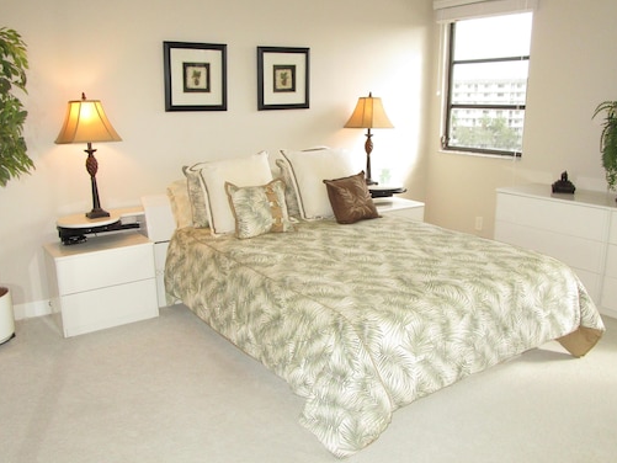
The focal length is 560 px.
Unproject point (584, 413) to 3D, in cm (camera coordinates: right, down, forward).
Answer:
(130, 85, 267)

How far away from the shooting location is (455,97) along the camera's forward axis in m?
5.41

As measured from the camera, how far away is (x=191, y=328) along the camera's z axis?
144 inches

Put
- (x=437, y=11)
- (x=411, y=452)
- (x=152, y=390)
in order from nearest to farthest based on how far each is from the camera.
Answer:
(x=411, y=452)
(x=152, y=390)
(x=437, y=11)

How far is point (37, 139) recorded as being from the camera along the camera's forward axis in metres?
3.67

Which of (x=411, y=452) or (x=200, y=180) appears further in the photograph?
(x=200, y=180)

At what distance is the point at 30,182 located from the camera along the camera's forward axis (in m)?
3.69

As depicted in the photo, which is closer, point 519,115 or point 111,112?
point 111,112

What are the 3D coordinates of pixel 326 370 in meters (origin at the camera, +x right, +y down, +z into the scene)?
(0.08, 0.57, 2.31)

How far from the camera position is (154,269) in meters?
3.78

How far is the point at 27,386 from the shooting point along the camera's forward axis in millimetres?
2906

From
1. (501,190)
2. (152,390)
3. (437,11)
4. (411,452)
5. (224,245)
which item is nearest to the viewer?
(411,452)

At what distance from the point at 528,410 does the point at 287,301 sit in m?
1.26

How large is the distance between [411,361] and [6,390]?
6.79ft

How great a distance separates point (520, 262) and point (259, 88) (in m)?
2.53

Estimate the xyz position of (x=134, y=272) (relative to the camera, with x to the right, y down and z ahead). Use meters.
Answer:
(-1.15, 0.27, 3.67)

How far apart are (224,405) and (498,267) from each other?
5.07 feet

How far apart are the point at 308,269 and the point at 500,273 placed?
3.17 feet

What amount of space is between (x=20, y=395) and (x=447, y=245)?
96.4 inches

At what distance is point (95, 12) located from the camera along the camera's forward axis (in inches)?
147

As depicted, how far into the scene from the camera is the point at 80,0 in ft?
12.0

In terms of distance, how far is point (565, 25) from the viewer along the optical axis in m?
4.37
